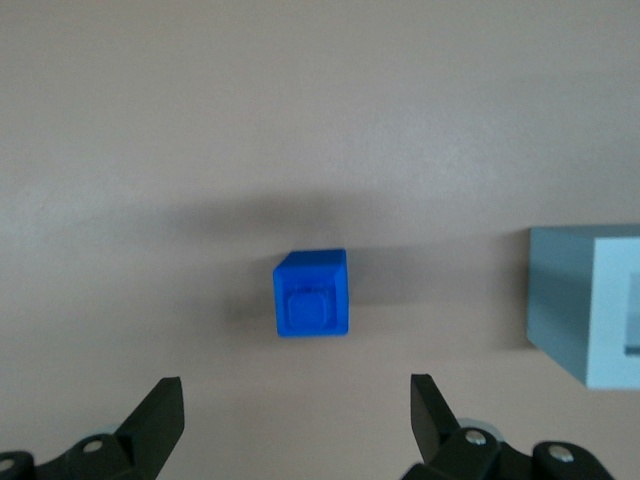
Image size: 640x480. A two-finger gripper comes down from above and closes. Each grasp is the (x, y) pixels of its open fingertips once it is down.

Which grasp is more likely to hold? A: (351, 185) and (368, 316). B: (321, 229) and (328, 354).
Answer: B

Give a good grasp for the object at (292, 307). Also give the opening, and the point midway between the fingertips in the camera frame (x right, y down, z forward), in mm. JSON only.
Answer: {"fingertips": [[263, 294], [362, 292]], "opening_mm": 68, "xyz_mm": [-8, 36, 264]}

